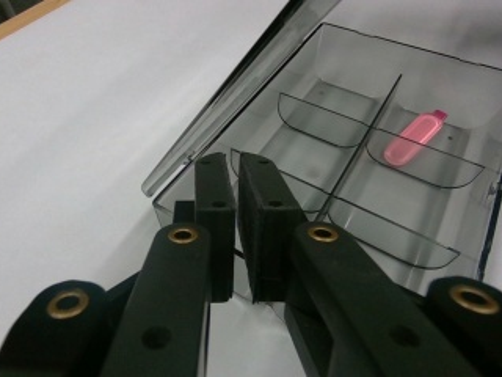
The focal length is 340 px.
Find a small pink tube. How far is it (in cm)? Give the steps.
Location: (424, 128)
Edges: (406, 127), (424, 145)
Apparent size = sqrt((424 - 406)^2 + (145 - 127)^2) = 25 px
True size: about 1.5 cm
Depth = focal length * true size / apparent size = 340 * 1.5 / 25 = 20.4 cm
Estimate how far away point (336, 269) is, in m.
0.059
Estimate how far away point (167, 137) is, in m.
0.237
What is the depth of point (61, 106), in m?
0.264
